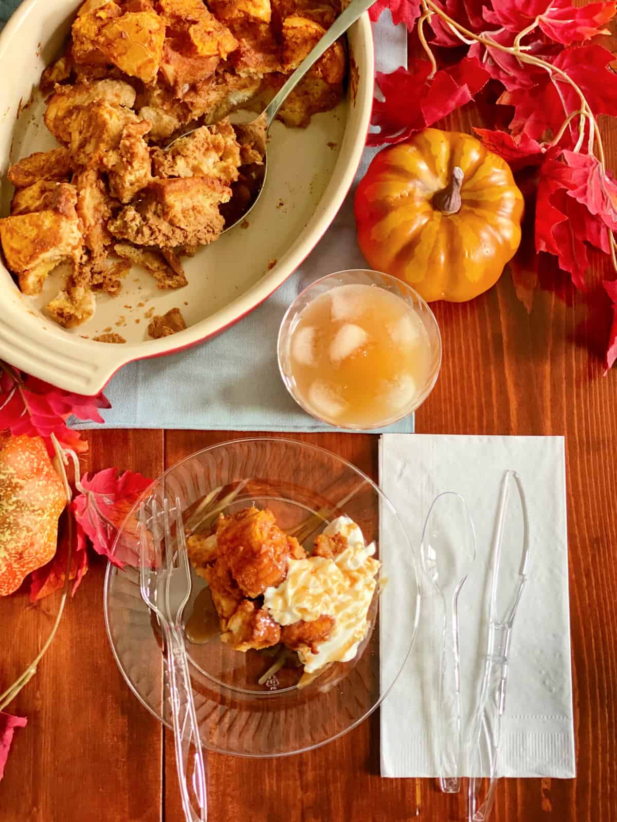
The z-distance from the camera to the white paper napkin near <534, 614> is 0.647 m.
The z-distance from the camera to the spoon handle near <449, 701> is 0.638 m.
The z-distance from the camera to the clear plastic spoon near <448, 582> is 0.645 m.
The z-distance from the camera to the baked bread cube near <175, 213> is 0.613 m.
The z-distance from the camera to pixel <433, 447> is 0.653 m.
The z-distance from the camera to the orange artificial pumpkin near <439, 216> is 0.629 m.
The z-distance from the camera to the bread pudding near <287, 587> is 0.608 m.
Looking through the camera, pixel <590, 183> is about 0.631 m away.
